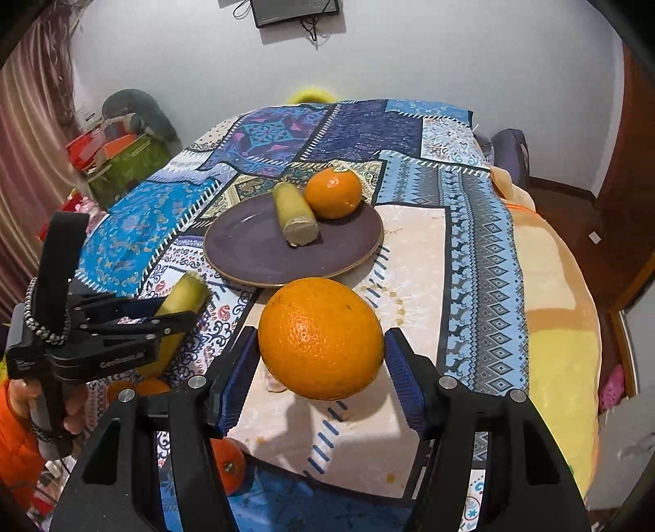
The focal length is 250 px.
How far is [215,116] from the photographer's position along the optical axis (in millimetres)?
1174

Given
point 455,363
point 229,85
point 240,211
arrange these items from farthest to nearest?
point 229,85, point 240,211, point 455,363

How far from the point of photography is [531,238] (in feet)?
0.708

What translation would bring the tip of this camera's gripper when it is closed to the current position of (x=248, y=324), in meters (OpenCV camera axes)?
(-0.063, 0.010, 0.082)

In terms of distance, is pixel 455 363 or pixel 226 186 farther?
pixel 226 186

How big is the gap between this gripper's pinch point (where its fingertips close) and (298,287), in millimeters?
34

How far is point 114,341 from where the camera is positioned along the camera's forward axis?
0.390ft

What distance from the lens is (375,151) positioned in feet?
1.247

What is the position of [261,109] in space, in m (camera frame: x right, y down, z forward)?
(-0.147, -0.408, 0.533)

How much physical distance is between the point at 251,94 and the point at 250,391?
4.632 ft

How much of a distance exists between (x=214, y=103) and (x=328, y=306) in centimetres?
152.1

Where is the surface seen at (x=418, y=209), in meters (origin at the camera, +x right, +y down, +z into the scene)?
(0.119, -0.074, 0.281)

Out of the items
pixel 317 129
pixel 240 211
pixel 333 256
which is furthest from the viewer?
pixel 317 129

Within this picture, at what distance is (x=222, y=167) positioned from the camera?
0.383m

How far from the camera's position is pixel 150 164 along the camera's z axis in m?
1.206

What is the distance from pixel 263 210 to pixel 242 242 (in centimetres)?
6.6

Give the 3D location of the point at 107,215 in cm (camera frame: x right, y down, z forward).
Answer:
(-40.6, -10.7, 34.9)

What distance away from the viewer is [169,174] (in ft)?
1.429

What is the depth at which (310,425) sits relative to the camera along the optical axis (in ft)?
0.499

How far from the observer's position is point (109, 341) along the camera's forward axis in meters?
0.115

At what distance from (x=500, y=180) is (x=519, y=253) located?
0.189 m

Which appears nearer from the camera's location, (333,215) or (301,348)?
(301,348)

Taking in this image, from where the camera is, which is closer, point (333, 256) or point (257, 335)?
point (257, 335)

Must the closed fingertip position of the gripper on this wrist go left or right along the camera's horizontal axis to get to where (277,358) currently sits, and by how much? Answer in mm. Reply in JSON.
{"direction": "left", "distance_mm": 19}

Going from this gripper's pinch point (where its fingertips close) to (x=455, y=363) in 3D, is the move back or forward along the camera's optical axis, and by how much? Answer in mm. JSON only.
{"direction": "forward", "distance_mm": 35}

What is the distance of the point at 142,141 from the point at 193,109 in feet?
1.218

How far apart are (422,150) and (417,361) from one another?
1.311 ft
